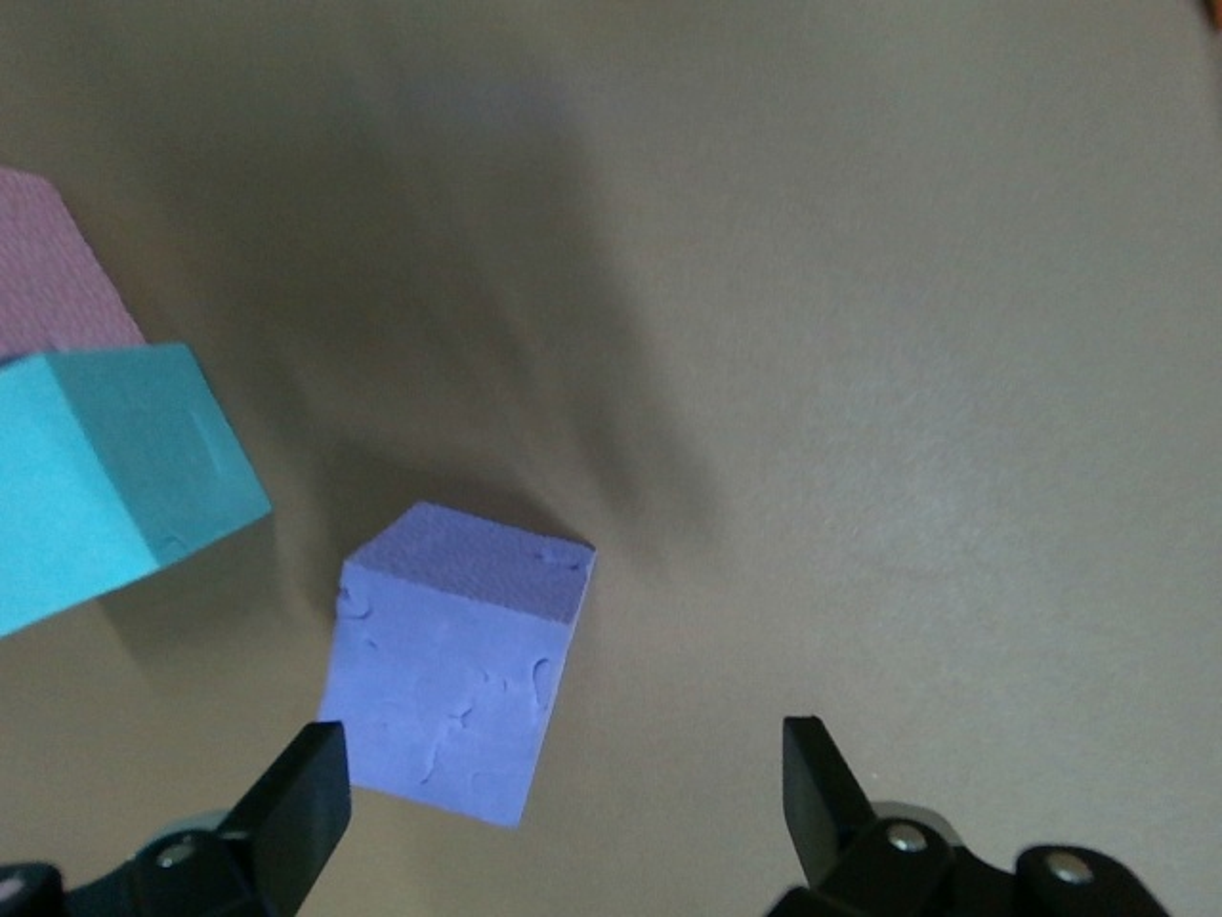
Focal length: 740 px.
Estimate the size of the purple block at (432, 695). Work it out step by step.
Actual size ≈ 8.1 cm
Edge pixels: (405, 797), (481, 520)
Apparent size = √((481 − 405)² + (797 − 520)²) = 287 px
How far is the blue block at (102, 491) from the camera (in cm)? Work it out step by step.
Actual size ≈ 6.0 cm
Edge pixels: (45, 355), (138, 577)
Apparent size = √((138 − 45)² + (577 − 355)²) = 241 px
Distance from the camera = focal length × actual size / apparent size = 740 × 6.0 / 241 = 18.4 cm
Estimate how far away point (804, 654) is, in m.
0.242
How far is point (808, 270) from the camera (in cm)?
21.9
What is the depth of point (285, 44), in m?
0.218
